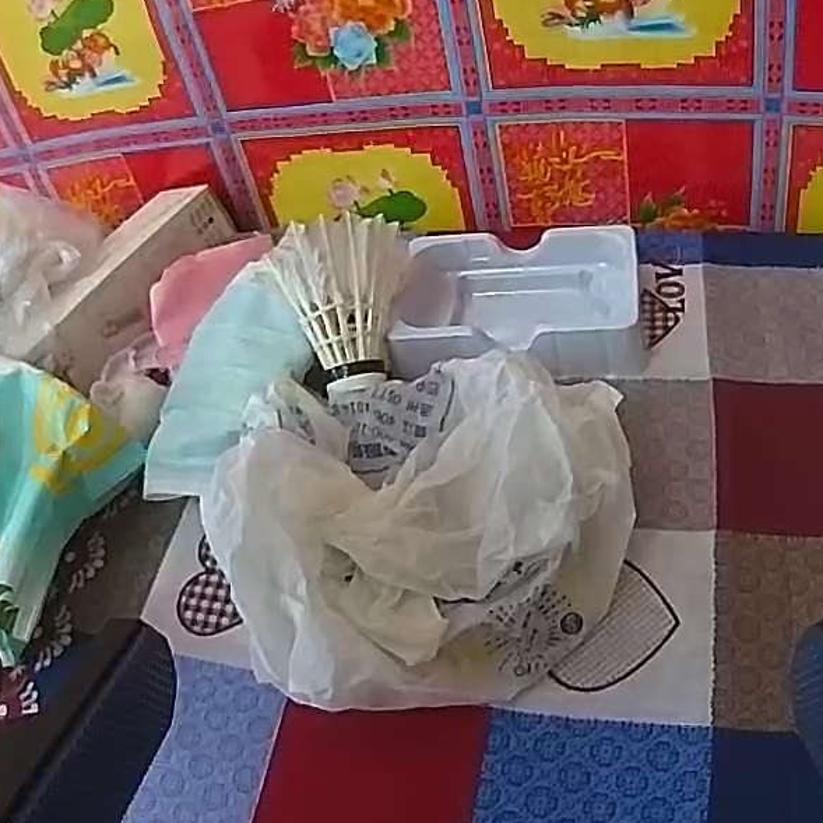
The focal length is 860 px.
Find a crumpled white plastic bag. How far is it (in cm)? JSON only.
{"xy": [436, 531], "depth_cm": 29.2}
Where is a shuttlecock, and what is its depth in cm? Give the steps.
Position in the image: (345, 294)
Edge pixels: (316, 359), (349, 213)
Apparent span = √((349 − 316)² + (359 − 213)²) = 150 px
Physical span ≈ 6.4 cm
Depth = focal length × physical span ÷ apparent span = 860 × 6.4 ÷ 150 = 36.7 cm
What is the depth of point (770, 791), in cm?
23.8
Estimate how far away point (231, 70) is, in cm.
41.8
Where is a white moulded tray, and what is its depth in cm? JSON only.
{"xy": [534, 294], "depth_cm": 41.7}
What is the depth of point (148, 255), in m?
0.43
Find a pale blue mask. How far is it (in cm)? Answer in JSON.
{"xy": [220, 391], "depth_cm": 35.2}
